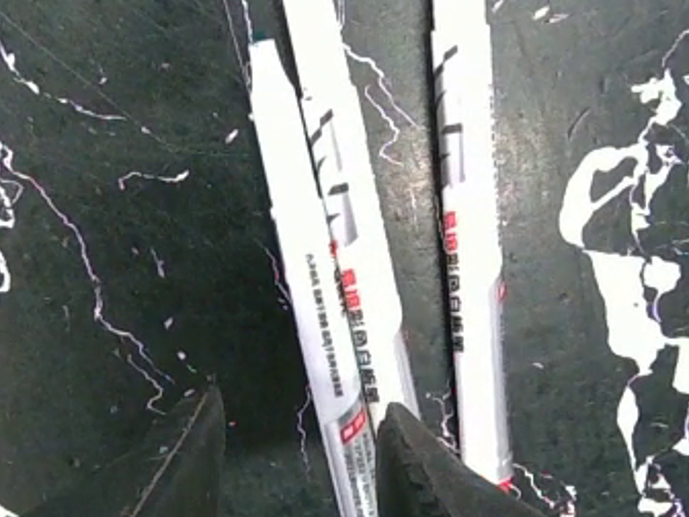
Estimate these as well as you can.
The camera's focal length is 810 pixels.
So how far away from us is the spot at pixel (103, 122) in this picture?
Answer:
approx. 5.7 inches
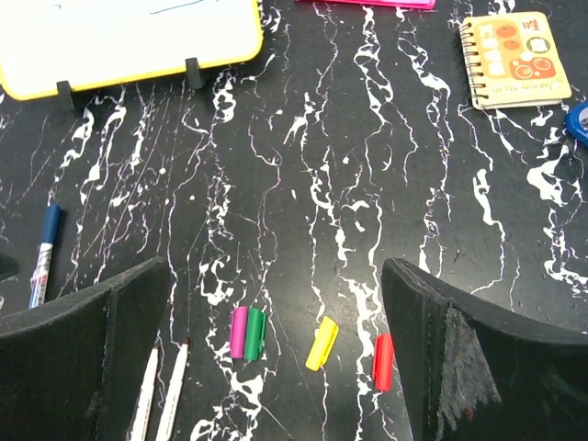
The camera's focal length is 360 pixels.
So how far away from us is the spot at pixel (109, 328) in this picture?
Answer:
approx. 3.8 inches
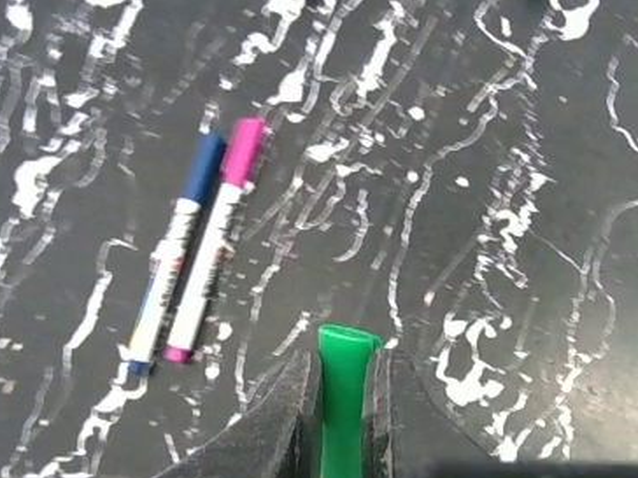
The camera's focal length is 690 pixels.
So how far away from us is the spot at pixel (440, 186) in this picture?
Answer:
approx. 13.6 inches
